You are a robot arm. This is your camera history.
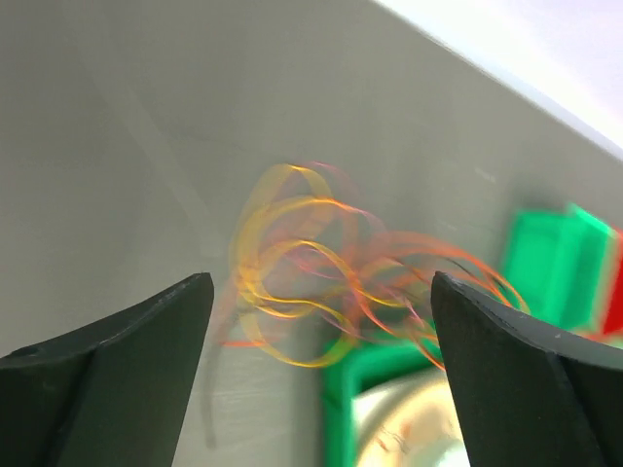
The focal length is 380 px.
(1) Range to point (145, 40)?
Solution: Roughly 279 mm from the viewpoint.
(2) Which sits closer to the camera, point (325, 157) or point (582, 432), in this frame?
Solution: It looks like point (582, 432) is nearer.
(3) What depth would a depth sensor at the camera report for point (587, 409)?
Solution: It's 61 mm away.
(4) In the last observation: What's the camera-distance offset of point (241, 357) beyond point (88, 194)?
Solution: Point (241, 357) is 72 mm farther back.
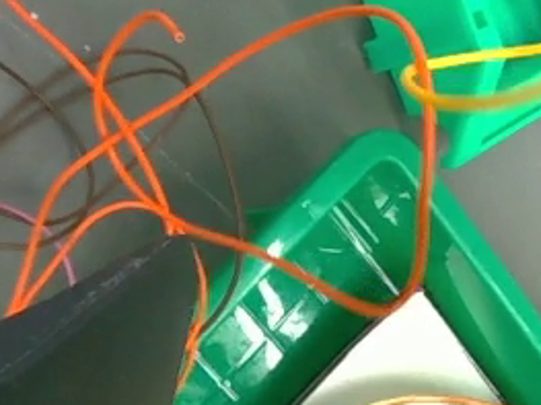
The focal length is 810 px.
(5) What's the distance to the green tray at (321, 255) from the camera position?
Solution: Approximately 341 mm.
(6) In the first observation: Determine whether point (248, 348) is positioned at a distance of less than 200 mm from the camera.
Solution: no
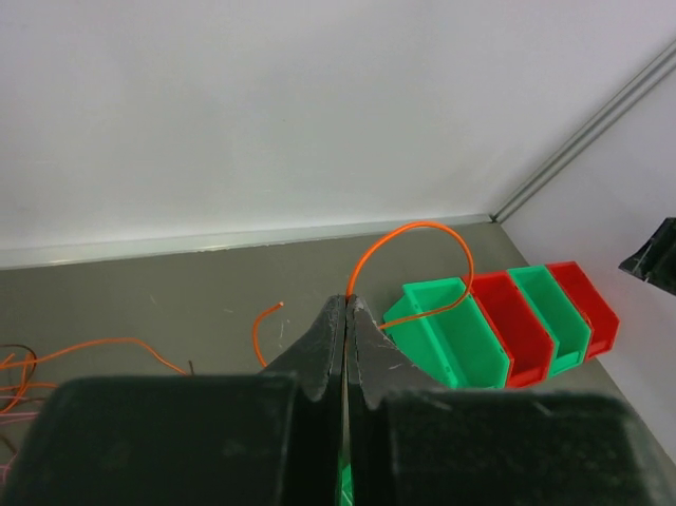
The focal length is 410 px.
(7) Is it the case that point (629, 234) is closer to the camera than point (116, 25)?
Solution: no
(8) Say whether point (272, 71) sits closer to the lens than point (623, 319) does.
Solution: yes
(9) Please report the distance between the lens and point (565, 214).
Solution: About 883 mm from the camera.
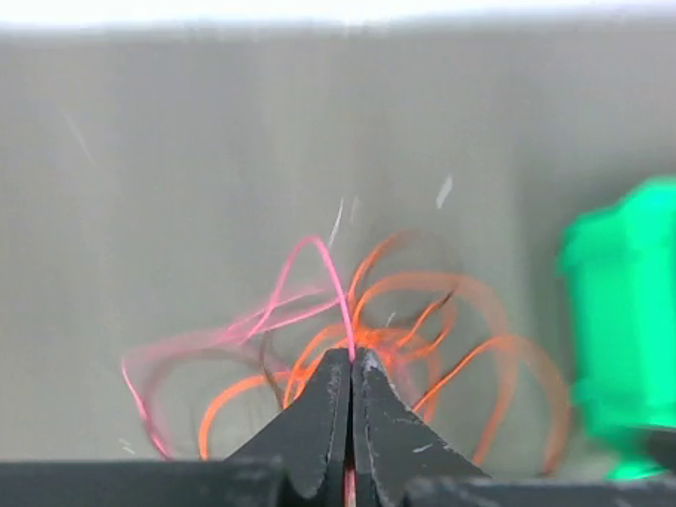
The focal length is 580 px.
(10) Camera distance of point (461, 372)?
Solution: I'd estimate 369 mm.
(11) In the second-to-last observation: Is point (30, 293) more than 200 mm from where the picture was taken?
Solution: yes
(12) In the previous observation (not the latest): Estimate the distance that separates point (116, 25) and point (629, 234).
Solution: About 884 mm, straight-line.
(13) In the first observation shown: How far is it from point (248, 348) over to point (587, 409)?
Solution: The distance is about 313 mm.
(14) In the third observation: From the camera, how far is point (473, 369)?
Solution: Roughly 606 mm.
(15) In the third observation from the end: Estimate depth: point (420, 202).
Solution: I'd estimate 295 mm.
